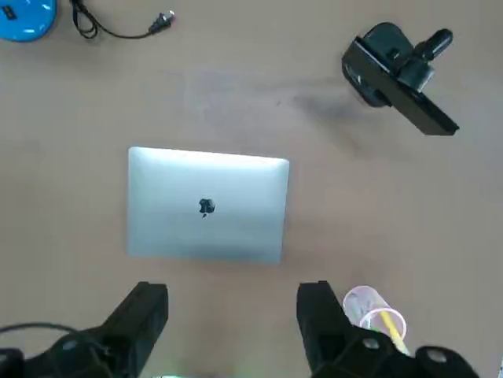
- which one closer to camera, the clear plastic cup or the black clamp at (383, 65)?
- The black clamp.
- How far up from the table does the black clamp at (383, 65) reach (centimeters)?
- 25.9 cm.
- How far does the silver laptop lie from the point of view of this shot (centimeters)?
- 58.8 cm.
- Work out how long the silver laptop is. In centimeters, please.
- 30.5 cm.
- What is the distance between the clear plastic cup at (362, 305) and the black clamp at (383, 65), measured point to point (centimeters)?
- 45.5 cm.
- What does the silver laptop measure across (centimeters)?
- 20.7 cm.
